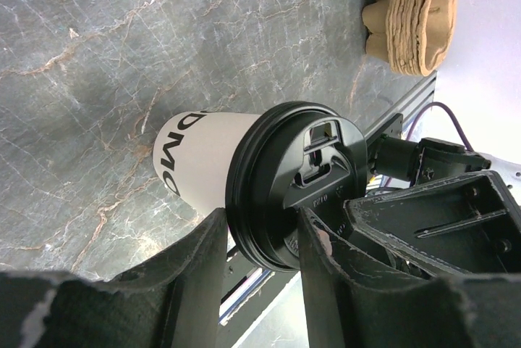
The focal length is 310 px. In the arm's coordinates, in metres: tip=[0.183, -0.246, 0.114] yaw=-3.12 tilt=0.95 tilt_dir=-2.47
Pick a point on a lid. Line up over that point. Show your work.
Lid: at (294, 188)
Spot straight below the gripper: (214, 194)
Gap right in the image ≈ 0.012 m
Gap up in the image ≈ 0.012 m
Image right, in the arm's axes = (cos(yaw), sin(yaw)) = (cos(-3.12), sin(-3.12)) = (-1.000, -0.022)
Image up, in the arm's axes = (-sin(yaw), cos(yaw)) = (0.022, -1.000)
Move = gap right * image right + gap up * image up = 0.012 * (-1.000, -0.022) + 0.012 * (0.022, -1.000) = (-0.012, -0.012) m
Goal = tip + move = (0.183, -0.246) + (-0.012, -0.012) = (0.171, -0.258) m
Length of the move = sqrt((-0.012)^2 + (-0.012)^2) = 0.017 m
Lined up before the move (within 0.02 m)? 0.017 < 0.02, so yes
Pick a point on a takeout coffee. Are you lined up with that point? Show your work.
Takeout coffee: at (200, 156)
Spot straight below the gripper: (214, 194)
Gap right in the image ≈ 0.001 m
Gap up in the image ≈ 0.019 m
Image right, in the arm's axes = (cos(yaw), sin(yaw)) = (cos(-3.12), sin(-3.12)) = (-1.000, -0.022)
Image up, in the arm's axes = (-sin(yaw), cos(yaw)) = (0.022, -1.000)
Move = gap right * image right + gap up * image up = 0.001 * (-1.000, -0.022) + 0.019 * (0.022, -1.000) = (-0.001, -0.019) m
Goal = tip + move = (0.183, -0.246) + (-0.001, -0.019) = (0.182, -0.265) m
Length of the move = sqrt((-0.001)^2 + (-0.019)^2) = 0.019 m
Lined up (within 0.02 m)? 0.019 < 0.02, so yes
